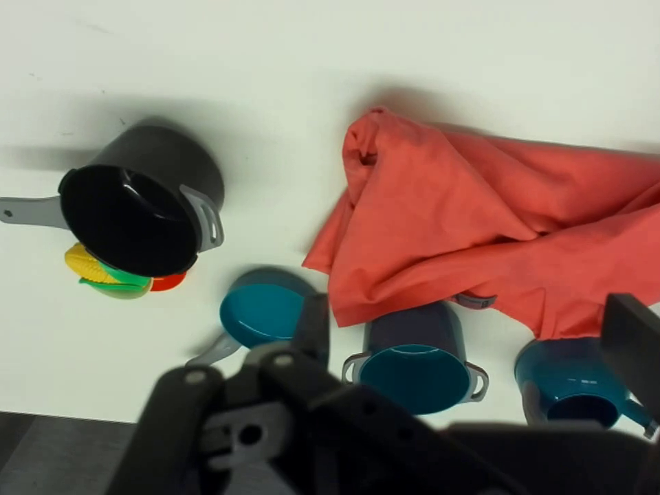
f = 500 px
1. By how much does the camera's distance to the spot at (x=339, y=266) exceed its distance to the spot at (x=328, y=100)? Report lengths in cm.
~8.0 centimeters
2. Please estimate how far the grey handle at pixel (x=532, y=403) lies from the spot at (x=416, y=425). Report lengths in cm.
~51.1 centimeters
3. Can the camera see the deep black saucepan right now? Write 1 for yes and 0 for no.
1
